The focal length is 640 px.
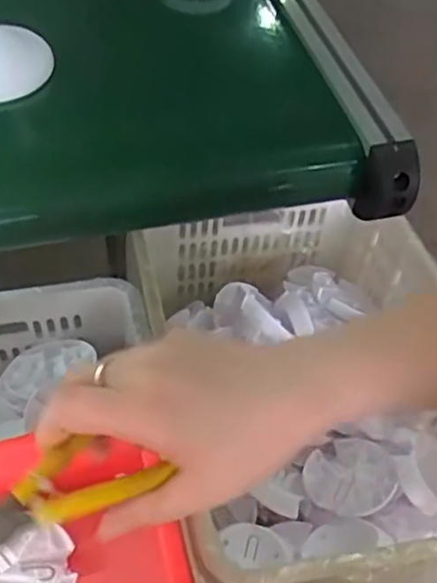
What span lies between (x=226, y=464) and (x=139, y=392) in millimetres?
53

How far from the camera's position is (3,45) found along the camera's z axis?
62.2cm

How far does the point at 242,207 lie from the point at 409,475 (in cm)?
36.3

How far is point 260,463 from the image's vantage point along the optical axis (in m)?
0.297

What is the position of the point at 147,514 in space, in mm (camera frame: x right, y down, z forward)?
(-34, 106, 299)

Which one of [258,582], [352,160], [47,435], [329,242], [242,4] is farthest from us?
[329,242]

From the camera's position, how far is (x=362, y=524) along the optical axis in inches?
27.28

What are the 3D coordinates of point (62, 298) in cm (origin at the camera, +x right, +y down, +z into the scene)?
(-18.3, 0.8, 74.7)

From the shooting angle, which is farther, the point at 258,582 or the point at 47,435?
the point at 258,582

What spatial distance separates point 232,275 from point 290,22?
38.5cm

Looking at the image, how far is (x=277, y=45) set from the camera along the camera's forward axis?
76.0 cm

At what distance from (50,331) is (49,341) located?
0.014m

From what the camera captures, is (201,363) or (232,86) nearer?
(201,363)

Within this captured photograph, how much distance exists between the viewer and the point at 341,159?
60.2 cm

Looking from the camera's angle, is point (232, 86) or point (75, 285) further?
point (232, 86)

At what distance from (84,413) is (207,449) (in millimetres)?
59

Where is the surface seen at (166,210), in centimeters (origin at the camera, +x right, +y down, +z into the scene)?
(-4.6, -7.2, 57.2)

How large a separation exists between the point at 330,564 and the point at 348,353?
26.9 cm

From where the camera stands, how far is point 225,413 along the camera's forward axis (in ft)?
0.963

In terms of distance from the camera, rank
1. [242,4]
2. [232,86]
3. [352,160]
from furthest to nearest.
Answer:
1. [232,86]
2. [242,4]
3. [352,160]

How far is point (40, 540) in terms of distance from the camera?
1.737 ft

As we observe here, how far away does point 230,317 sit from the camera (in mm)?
825

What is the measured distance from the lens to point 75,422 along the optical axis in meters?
0.289
